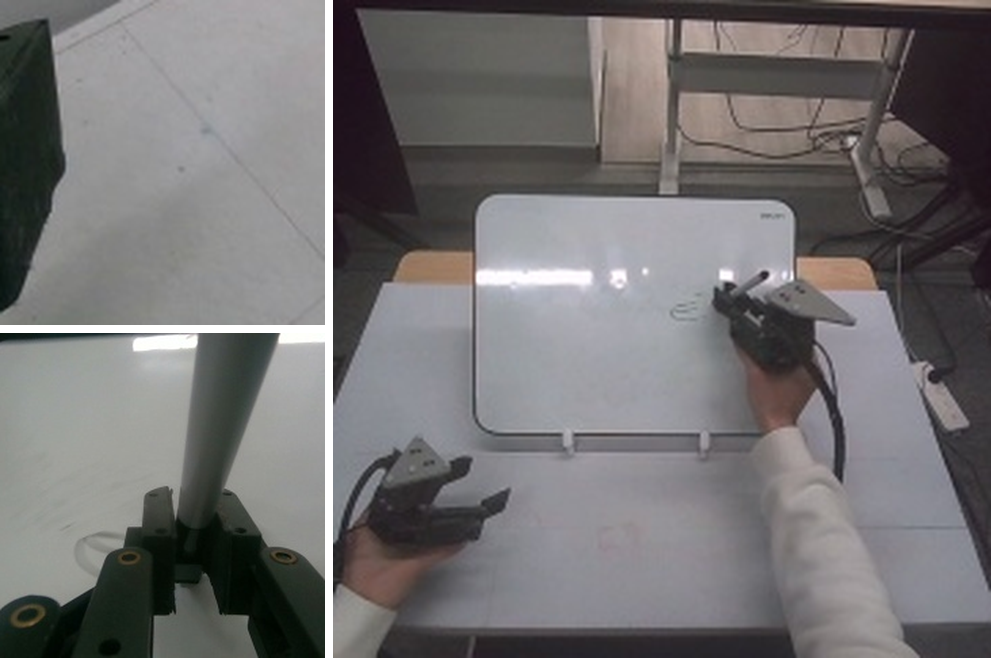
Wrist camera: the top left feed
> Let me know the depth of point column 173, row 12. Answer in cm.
16.9
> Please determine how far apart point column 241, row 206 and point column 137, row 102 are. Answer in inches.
1.5
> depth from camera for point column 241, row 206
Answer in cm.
14.3
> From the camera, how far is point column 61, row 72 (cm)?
15.9
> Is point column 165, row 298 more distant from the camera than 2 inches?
Yep
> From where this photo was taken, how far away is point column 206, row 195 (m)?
0.144
